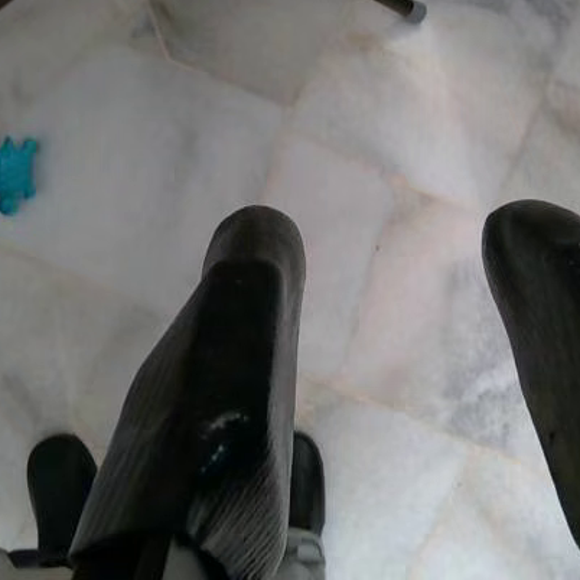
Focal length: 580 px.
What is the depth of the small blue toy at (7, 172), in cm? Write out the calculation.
Physical size ≈ 9.3 cm
Endpoints: (7, 137), (7, 215)
Size in pixels = 215 − 137 = 78 px
Depth = focal length × physical size ÷ size in pixels = 580 × 9.3 ÷ 78 = 69.2 cm
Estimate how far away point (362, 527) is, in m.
0.622
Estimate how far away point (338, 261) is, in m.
0.681
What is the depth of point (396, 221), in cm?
69.4
